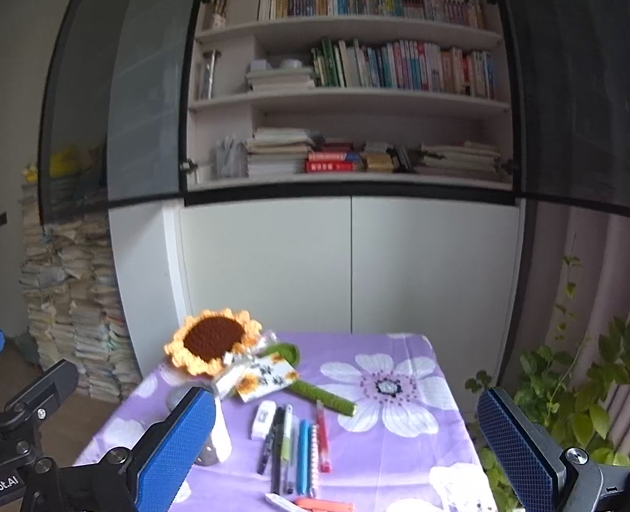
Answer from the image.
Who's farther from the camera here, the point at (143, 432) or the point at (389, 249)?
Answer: the point at (389, 249)
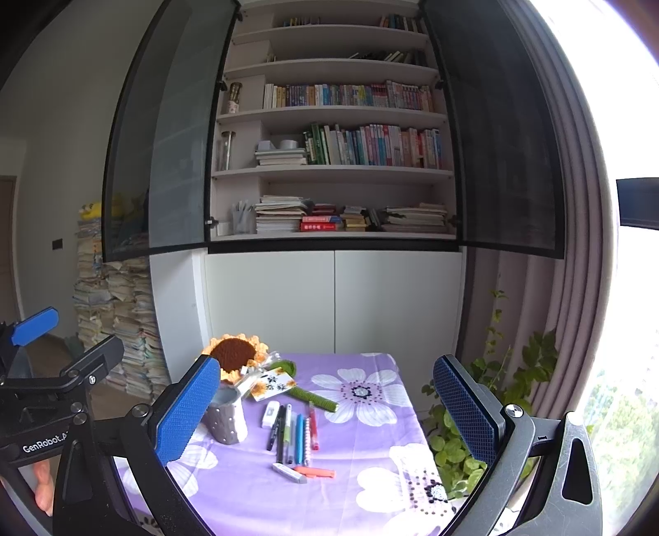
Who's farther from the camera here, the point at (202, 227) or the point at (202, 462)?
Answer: the point at (202, 227)
